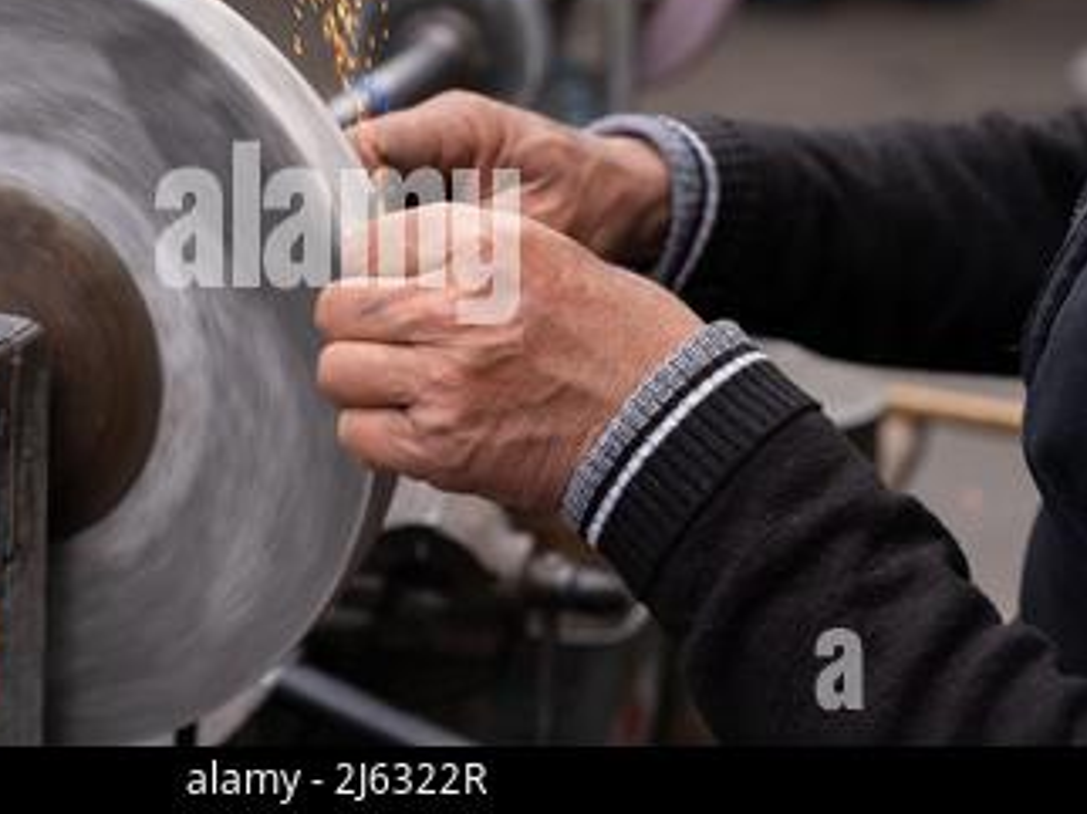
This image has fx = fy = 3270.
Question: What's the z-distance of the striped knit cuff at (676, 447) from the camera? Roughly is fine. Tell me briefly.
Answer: Depth: 46 inches.

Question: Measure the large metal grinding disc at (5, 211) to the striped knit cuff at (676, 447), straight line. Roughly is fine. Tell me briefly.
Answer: Roughly 10 inches in a straight line.

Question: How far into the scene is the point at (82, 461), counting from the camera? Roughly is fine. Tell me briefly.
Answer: Its depth is about 48 inches.

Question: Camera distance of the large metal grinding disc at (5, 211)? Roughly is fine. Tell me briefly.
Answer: 47 inches.

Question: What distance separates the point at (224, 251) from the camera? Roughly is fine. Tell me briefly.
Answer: Depth: 47 inches.

